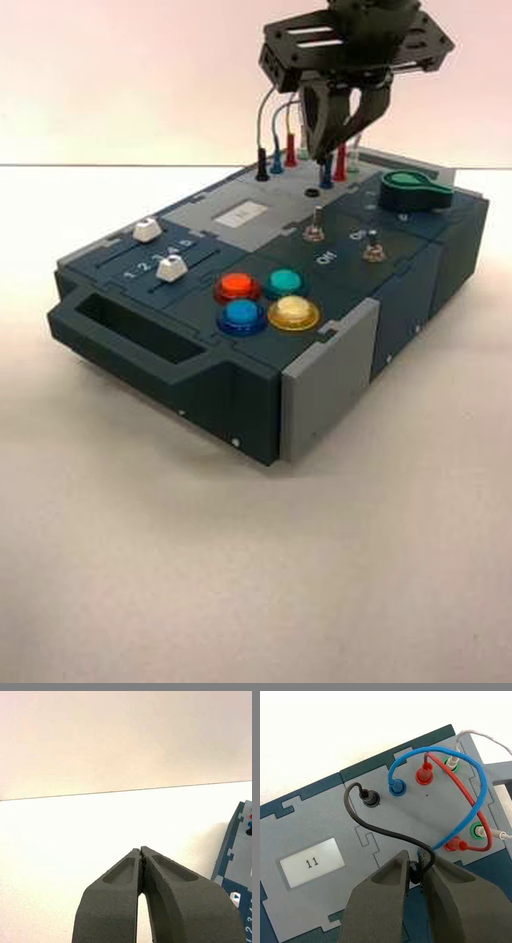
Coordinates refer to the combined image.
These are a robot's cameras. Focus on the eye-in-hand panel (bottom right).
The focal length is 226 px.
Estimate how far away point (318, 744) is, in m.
0.253
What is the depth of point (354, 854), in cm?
18.4
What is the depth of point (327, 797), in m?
0.185
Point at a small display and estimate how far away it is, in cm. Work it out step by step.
Position in the image: (312, 860)
Opposite edges: (284, 875), (339, 851)
Span in pixels = sqrt((339 - 284)^2 + (875 - 851)^2) = 60 px
Real span ≈ 5.0 cm
Depth = focal length * real span / span in pixels = 226 * 5.0 / 60 = 18.8 cm
